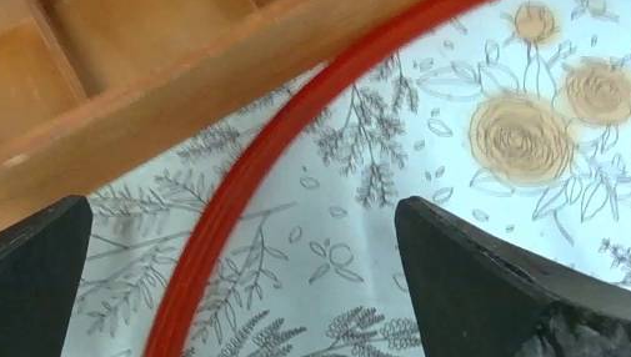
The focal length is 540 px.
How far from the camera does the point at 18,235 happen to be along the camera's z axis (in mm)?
106

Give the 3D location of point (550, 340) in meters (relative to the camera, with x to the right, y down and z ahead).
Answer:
(0.033, 0.023, 0.082)

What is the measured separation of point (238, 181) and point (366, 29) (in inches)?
3.23

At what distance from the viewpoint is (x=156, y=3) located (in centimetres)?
22.4

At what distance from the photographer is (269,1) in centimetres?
21.3

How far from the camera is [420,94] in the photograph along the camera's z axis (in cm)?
22.3

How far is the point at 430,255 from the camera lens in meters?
0.13

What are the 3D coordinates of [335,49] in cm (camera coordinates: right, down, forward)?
(0.8, -5.3, 21.9)

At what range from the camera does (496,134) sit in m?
0.22

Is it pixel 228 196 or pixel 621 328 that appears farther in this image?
pixel 228 196

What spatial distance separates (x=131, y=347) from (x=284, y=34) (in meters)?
0.12

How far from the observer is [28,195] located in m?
0.17

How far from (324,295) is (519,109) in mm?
108

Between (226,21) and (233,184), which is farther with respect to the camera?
(226,21)

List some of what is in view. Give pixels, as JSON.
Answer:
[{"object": "red cable", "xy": [241, 179]}]

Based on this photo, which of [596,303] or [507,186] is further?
[507,186]

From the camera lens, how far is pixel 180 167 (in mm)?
205

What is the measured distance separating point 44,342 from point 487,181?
0.532 feet
